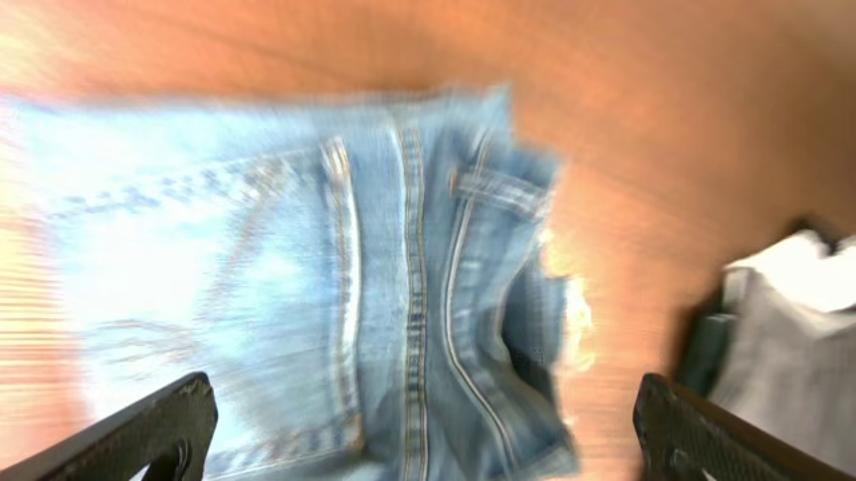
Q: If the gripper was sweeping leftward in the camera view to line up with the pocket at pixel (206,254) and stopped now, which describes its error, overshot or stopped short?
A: stopped short
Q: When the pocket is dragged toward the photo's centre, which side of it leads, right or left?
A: right
